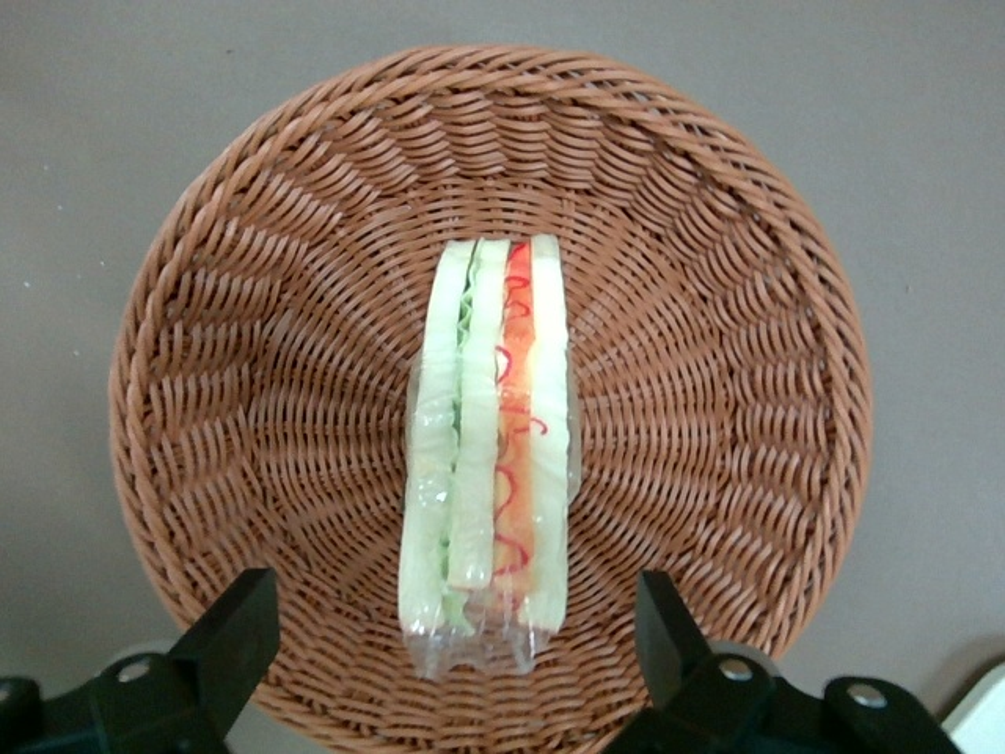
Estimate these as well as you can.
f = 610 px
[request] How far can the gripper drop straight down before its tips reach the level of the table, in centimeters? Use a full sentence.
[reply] To bring its tips level with the table, the hand must descend 12.9 centimetres.
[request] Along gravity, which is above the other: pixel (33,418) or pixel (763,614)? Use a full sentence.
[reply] The one that's higher is pixel (763,614).
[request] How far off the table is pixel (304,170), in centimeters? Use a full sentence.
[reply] Pixel (304,170) is 4.2 centimetres above the table.
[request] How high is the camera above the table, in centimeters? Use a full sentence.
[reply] The camera is 28.2 centimetres above the table.
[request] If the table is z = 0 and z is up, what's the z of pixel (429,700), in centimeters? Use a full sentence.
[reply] Measured up from the table, pixel (429,700) is at 3.6 centimetres.
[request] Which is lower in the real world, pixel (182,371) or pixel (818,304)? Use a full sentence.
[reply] The one that's lower is pixel (182,371).
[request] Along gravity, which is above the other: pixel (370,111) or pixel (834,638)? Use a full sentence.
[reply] Of pixel (370,111) and pixel (834,638), pixel (370,111) is higher.
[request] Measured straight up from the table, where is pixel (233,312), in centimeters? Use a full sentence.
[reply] Pixel (233,312) is 2.6 centimetres above the table.
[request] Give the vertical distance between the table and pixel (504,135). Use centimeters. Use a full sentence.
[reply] Measured up from the table, pixel (504,135) is at 3.2 centimetres.
